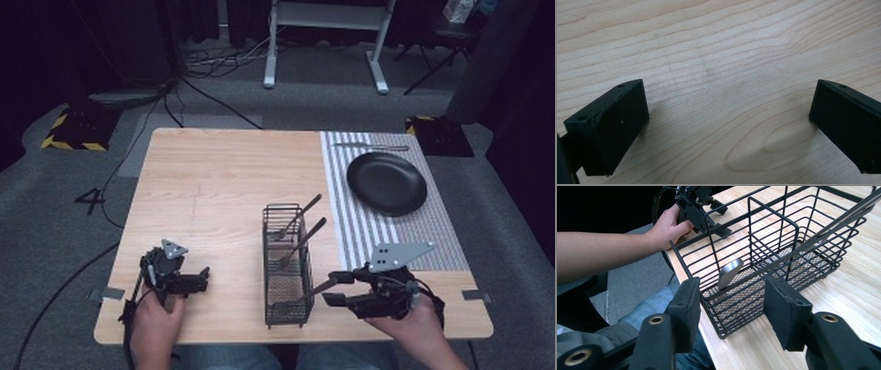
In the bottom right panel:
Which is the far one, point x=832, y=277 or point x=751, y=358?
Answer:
Point x=832, y=277.
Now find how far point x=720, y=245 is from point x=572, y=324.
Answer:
16.8 inches.
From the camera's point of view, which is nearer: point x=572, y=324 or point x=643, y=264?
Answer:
Point x=572, y=324.
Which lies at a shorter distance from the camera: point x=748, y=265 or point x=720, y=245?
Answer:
Point x=748, y=265.
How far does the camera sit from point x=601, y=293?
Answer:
50.1 inches.
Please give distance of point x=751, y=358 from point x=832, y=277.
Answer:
7.3 inches.
